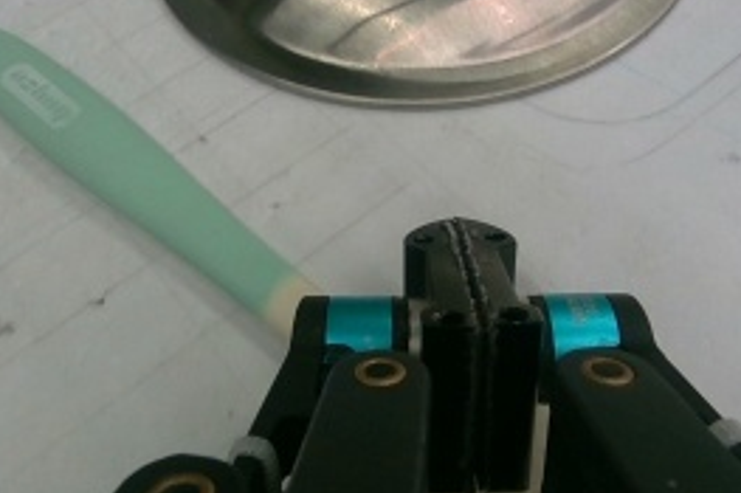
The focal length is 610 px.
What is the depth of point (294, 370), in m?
0.075
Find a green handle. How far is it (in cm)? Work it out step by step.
Pixel: (119, 170)
Edges: (108, 203), (156, 140)
Size in the image = √((156 - 108)² + (203 - 140)²) = 79 px
True size ≈ 1.6 cm
Distance = focal length × true size / size in the image = 610 × 1.6 / 79 = 12.4 cm
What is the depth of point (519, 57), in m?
0.132
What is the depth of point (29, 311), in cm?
11.4
